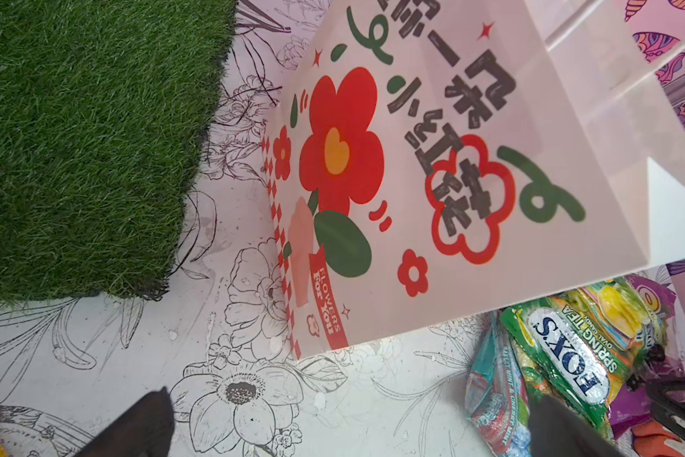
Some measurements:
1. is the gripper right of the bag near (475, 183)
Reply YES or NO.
NO
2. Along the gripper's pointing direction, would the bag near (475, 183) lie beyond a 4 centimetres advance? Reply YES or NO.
YES
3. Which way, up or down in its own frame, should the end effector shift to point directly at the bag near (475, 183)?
up
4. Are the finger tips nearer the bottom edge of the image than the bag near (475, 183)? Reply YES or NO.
YES
